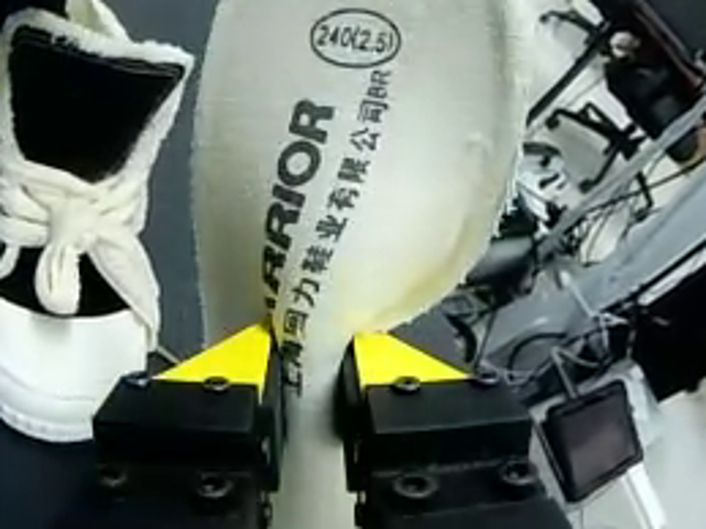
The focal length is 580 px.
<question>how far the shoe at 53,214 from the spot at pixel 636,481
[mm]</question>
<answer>1809 mm</answer>
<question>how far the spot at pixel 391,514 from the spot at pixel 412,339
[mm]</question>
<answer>312 mm</answer>
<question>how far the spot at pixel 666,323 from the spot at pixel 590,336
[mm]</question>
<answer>288 mm</answer>
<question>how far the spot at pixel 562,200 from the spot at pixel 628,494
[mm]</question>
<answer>938 mm</answer>
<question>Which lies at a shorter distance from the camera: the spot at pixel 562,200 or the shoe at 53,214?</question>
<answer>the shoe at 53,214</answer>
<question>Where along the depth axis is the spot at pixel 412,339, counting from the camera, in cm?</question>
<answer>38.3 cm</answer>
